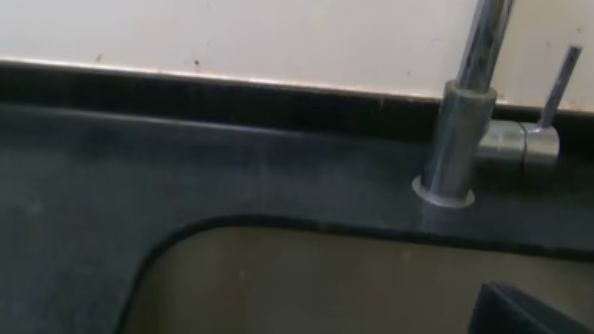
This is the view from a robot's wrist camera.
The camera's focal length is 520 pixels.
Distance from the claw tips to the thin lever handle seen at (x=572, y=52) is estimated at 35.2 cm.
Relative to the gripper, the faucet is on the right.
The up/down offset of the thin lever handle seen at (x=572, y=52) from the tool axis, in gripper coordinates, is 4.7 cm down.
